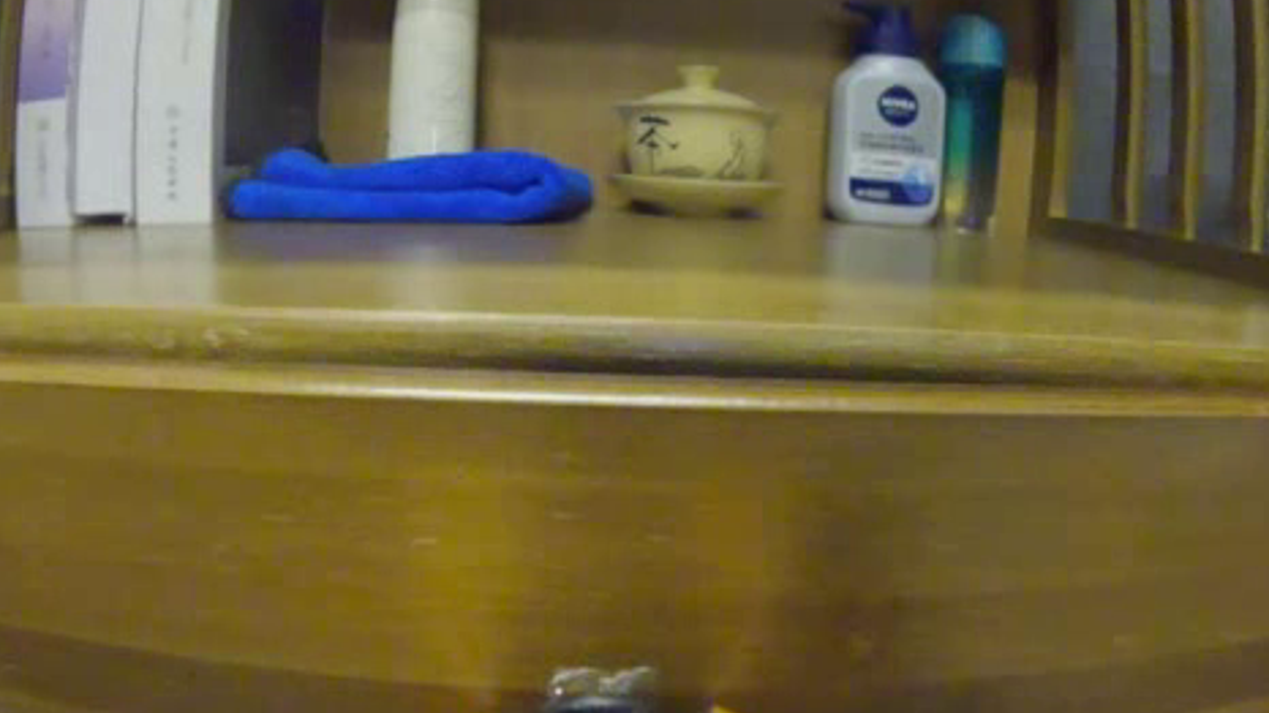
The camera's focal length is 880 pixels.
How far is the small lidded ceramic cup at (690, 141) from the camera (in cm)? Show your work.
Physical size ≈ 7.2 cm
Opposite edges: (622, 141), (772, 141)
Apparent size = 772 - 622 = 150 px
Depth = focal length × physical size / apparent size = 880 × 7.2 / 150 = 42.2 cm
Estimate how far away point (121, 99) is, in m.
0.306
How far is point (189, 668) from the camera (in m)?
0.146
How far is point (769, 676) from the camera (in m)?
0.149
